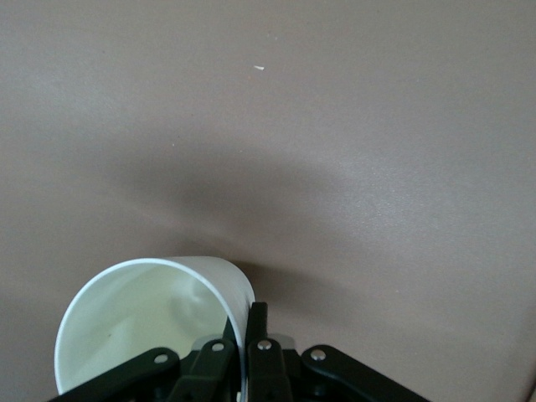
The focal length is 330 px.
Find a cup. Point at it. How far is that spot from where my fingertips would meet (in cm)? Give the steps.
Where the fingertips would meet: at (248, 320), depth: about 16.4 cm
Cup: at (144, 305), depth: about 18.3 cm
Forward = object depth - fingertip depth = 18.3 - 16.4 = 1.9 cm
Right of the fingertips: about -6.0 cm
Down from the fingertips: about -0.1 cm
Straight-line distance = sqrt(forward^2 + right^2 + down^2) = sqrt(1.9^2 + (-6.0)^2 + (-0.1)^2) = 6.3 cm
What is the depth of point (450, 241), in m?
0.19
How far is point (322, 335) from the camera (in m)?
0.20
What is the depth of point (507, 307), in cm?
19.2
